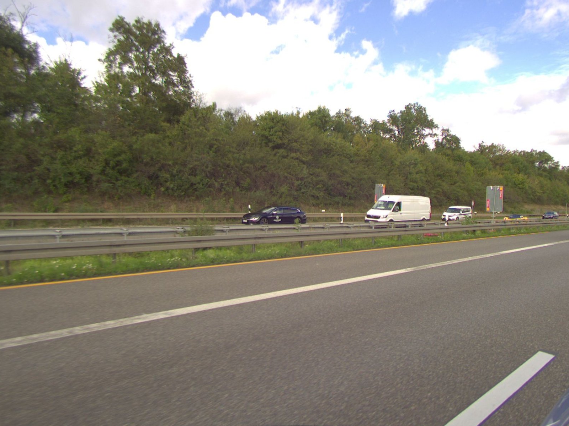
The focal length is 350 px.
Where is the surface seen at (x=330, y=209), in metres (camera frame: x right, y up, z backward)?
(4.64, 0.33, -34.98)

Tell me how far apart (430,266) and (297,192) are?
971 inches

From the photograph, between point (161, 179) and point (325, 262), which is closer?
point (325, 262)

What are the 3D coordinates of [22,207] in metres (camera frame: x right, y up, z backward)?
(-14.53, 0.33, -20.37)

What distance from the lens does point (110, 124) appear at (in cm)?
2478

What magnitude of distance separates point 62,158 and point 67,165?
517 mm

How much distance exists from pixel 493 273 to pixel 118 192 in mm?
22562

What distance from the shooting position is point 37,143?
874 inches

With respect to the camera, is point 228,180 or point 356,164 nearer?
point 228,180

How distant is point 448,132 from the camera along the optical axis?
7289 cm

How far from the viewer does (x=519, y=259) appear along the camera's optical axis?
10287mm

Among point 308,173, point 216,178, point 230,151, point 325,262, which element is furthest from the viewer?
point 308,173

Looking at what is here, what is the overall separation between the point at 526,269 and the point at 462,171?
5817 cm

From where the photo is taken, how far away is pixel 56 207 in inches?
830

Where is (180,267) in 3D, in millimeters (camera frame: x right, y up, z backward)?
(-2589, -1316, -8956)

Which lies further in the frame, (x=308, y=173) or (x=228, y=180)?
(x=308, y=173)

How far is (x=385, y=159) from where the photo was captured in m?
46.2

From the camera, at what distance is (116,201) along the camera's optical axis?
2358 cm

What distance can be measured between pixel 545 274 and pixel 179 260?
29.4 feet

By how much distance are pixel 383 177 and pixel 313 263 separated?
1414 inches

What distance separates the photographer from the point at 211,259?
9.90 metres

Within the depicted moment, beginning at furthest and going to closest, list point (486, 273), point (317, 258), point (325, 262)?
point (317, 258) > point (325, 262) > point (486, 273)

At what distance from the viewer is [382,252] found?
39.2 feet
